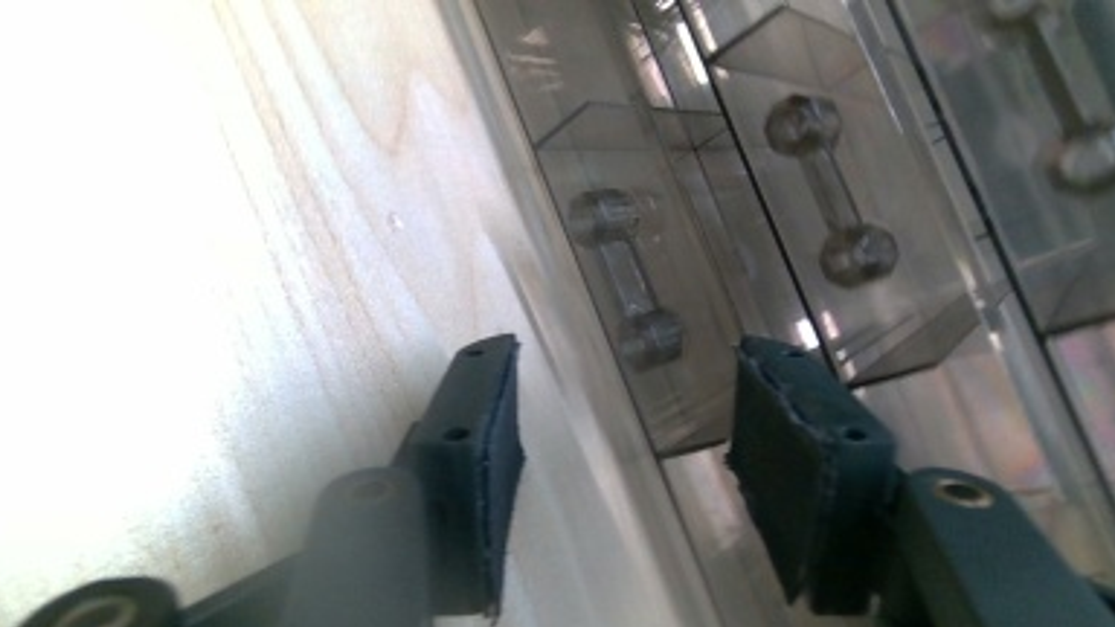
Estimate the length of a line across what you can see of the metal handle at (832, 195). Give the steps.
Real size ~ 3.6 cm
Edges: (790, 97), (869, 281)
Apparent size = sqrt((869 - 790)**2 + (281 - 97)**2) = 200 px
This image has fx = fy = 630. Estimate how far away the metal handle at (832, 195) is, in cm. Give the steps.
Depth = focal length * real size / apparent size = 630 * 3.6 / 200 = 11.3 cm
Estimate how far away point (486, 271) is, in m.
0.120
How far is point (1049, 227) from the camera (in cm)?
9.4
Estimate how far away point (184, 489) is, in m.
0.078
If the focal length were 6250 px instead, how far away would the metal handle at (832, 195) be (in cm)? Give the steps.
Depth = focal length * real size / apparent size = 6250 * 3.6 / 200 = 112.5 cm
